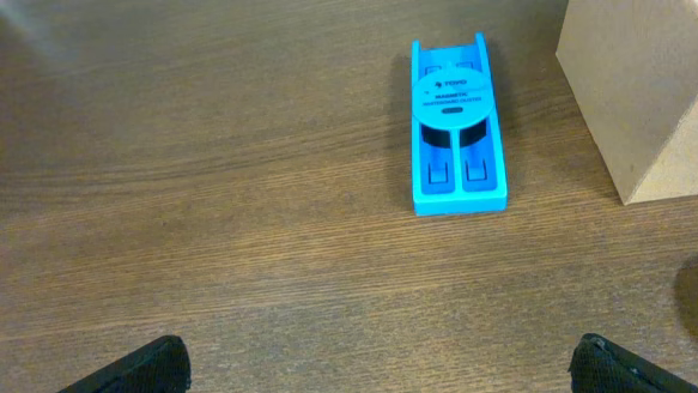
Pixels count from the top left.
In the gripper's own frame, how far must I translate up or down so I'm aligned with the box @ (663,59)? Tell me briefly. It's 60 mm up in the gripper's frame.
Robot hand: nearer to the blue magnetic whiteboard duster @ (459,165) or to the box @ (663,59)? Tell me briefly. Closer one's the blue magnetic whiteboard duster.
